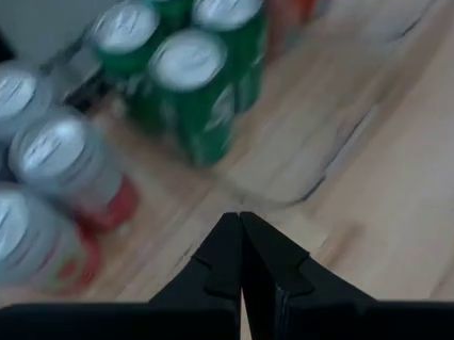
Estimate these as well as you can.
- Does the red can at (62, 160) surpass 3 inches in width? Format: JSON
- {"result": false}
- How far does the camera sit from the red can at (62, 160)? In inches, please. Format: JSON
- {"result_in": 9.4}
